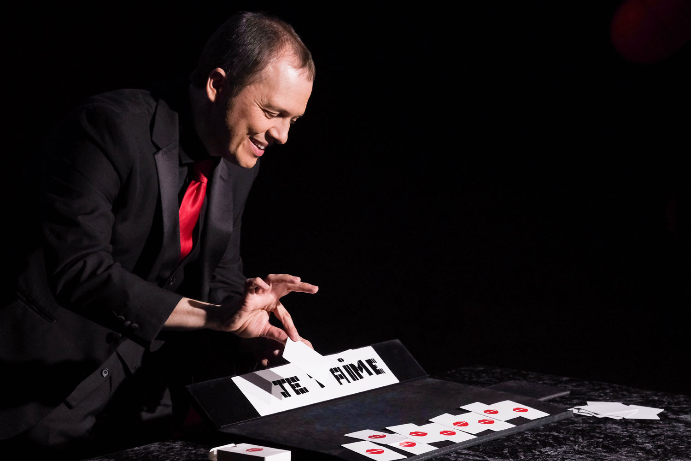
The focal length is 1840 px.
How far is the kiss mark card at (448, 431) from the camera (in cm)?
299.4
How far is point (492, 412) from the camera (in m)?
3.091
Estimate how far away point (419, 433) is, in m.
2.986
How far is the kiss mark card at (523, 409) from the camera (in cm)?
310.2
